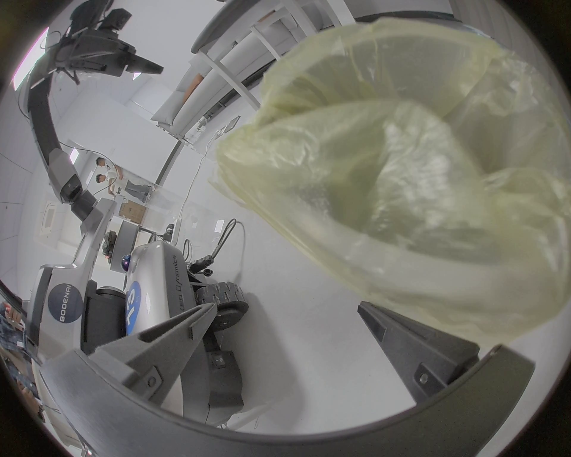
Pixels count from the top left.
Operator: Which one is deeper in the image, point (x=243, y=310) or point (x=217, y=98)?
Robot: Point (x=217, y=98).
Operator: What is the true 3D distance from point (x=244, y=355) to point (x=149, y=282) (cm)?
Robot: 28.8 cm.
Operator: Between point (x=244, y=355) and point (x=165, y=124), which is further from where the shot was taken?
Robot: Point (x=165, y=124).
